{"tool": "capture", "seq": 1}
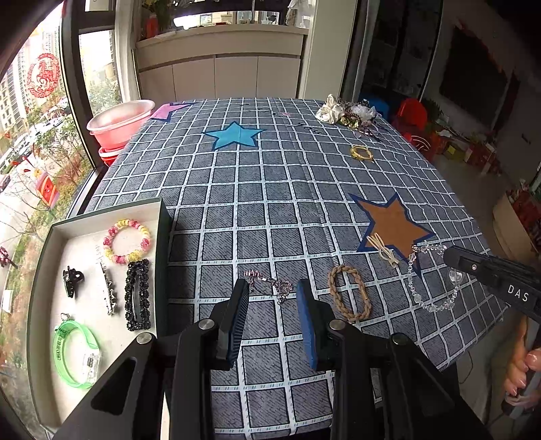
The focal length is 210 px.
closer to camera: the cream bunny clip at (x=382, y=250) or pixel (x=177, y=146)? cream bunny clip at (x=382, y=250)
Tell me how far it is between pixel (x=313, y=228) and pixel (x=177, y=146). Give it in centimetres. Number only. 30.6
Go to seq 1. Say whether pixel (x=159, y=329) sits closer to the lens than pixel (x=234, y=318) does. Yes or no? no
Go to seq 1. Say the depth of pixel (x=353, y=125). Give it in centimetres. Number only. 47.1
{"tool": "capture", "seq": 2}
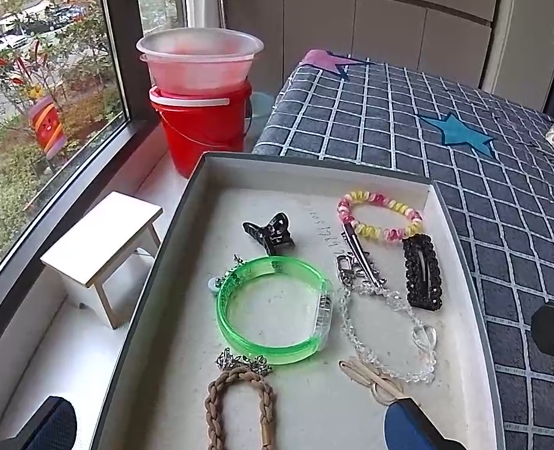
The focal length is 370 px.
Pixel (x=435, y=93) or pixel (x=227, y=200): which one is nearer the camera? pixel (x=227, y=200)
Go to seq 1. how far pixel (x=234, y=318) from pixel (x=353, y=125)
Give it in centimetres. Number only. 54.9
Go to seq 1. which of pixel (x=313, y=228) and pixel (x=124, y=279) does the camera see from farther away pixel (x=313, y=228)
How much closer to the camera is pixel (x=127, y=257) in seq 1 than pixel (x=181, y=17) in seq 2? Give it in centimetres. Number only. 122.7
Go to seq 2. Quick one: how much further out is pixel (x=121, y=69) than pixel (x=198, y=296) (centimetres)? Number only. 90.2
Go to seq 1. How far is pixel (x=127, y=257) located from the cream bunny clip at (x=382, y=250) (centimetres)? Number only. 31.0
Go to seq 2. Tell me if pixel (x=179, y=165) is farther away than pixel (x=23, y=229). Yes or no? yes
